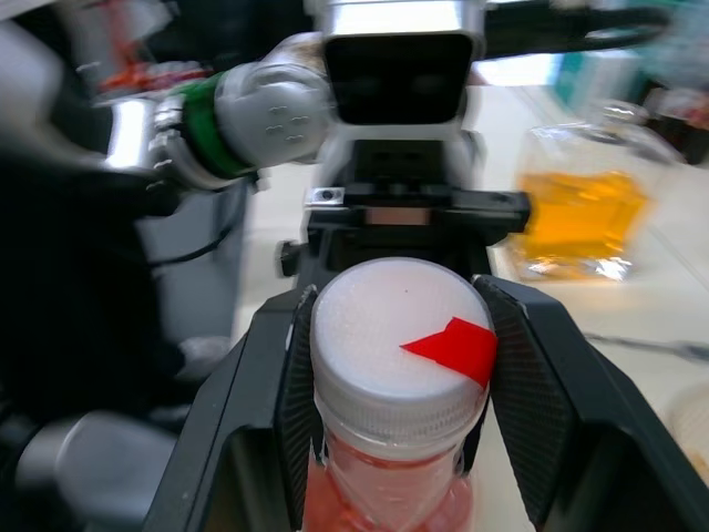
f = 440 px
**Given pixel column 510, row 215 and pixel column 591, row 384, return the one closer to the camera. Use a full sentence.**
Between pixel column 510, row 215 and pixel column 591, row 384, the one that comes first in depth is pixel column 591, row 384.

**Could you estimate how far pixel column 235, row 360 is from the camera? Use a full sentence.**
The range from the camera to pixel column 235, row 360 is 68 millimetres.

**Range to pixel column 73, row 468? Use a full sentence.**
In this image, the depth of pixel column 73, row 468 is roughly 373 millimetres.

